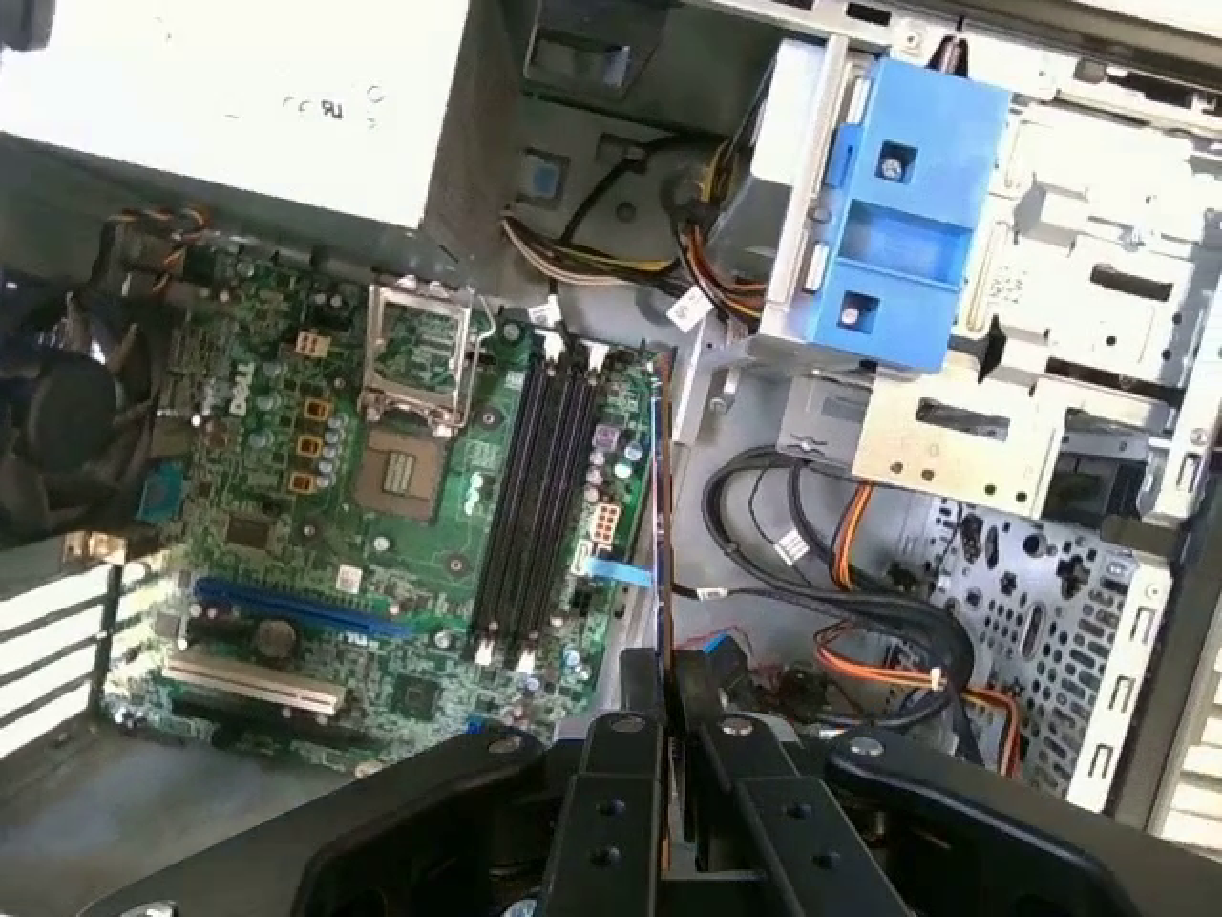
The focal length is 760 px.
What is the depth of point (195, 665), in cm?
36.5
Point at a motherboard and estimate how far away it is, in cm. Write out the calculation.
Location: (396, 497)
Endpoints: (344, 768), (433, 289)
Size in pixels = sqrt((433 - 344)**2 + (768 - 289)**2) = 487 px
True size ~ 24.5 cm
Depth = focal length * true size / size in pixels = 760 * 24.5 / 487 = 38.2 cm
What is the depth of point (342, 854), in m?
0.083
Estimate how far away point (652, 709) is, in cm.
13.7
